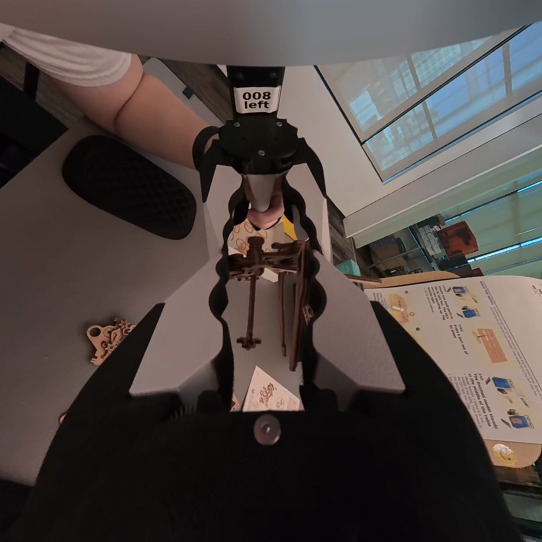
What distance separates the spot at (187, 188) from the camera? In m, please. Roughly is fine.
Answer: 0.4
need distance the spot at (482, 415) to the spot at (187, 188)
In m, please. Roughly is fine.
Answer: 0.6
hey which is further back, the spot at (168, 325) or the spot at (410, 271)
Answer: spot at (410, 271)
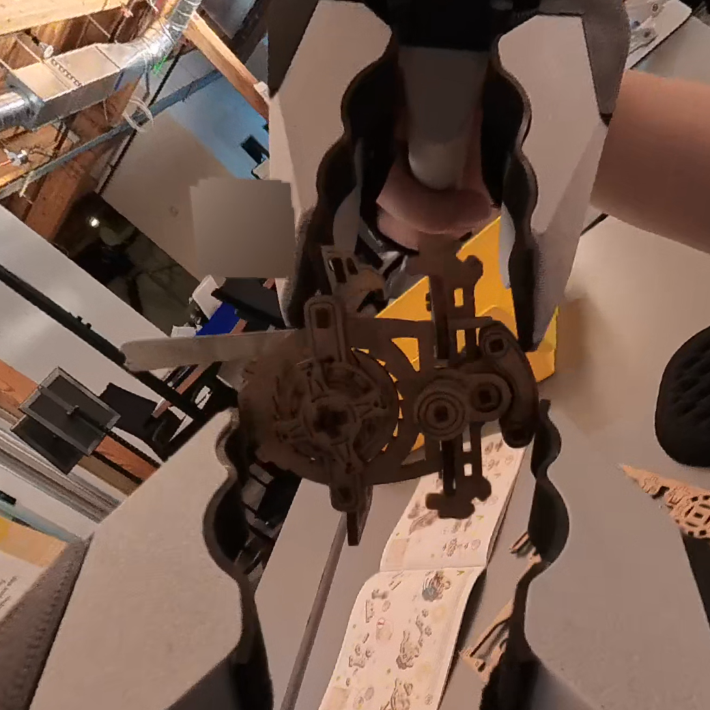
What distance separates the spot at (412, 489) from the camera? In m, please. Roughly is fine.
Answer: 0.6
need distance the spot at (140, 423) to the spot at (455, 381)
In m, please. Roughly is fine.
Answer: 3.7
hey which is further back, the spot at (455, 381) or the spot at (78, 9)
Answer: spot at (78, 9)
